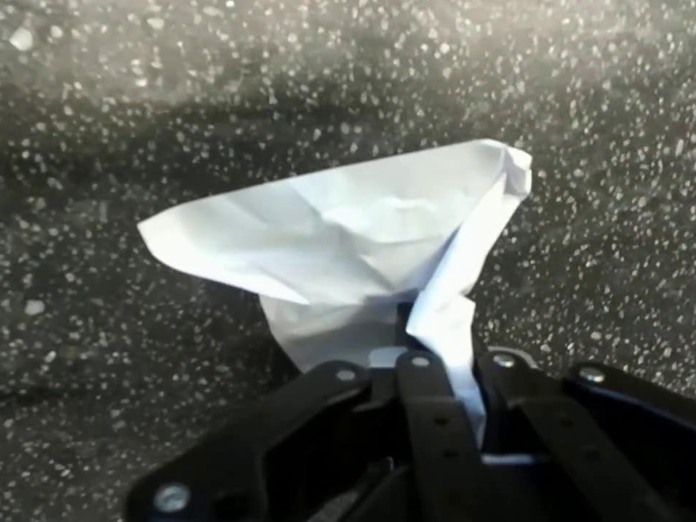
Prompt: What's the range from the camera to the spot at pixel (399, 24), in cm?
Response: 15.0

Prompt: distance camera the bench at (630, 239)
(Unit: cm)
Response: 18.2

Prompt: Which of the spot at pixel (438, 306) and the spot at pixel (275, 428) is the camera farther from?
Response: spot at pixel (438, 306)

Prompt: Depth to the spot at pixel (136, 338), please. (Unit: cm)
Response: 16.1

